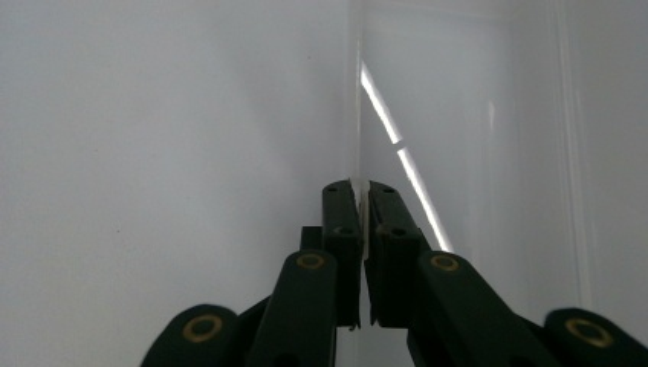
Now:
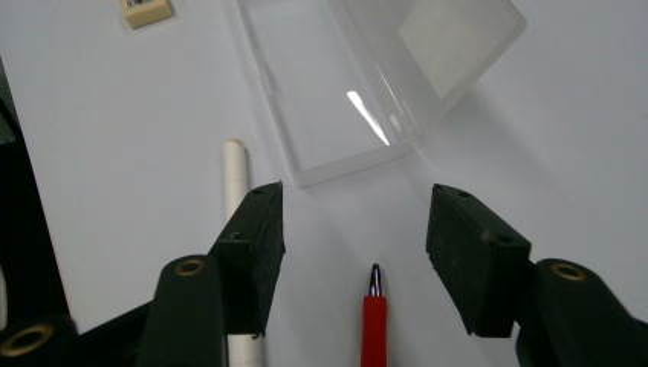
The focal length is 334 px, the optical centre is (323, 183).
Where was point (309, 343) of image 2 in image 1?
out of view
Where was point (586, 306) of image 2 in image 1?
on the gripper
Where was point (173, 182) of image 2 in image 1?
out of view
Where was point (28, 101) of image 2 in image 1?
out of view
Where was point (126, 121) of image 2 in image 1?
out of view
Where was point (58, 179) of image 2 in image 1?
out of view
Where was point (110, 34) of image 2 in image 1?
out of view
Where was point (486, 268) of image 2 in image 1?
on the gripper
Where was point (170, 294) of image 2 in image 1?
on the gripper
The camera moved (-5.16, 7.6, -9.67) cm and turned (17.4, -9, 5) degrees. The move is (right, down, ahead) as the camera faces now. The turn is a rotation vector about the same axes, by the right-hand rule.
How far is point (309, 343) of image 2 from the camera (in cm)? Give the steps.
In image 1: out of view, so can't triangulate
Depth by eye ≈ 15.9 cm
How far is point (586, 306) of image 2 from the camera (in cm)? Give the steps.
In image 1: it moves with the camera, so can't triangulate
Depth by eye ≈ 5.8 cm
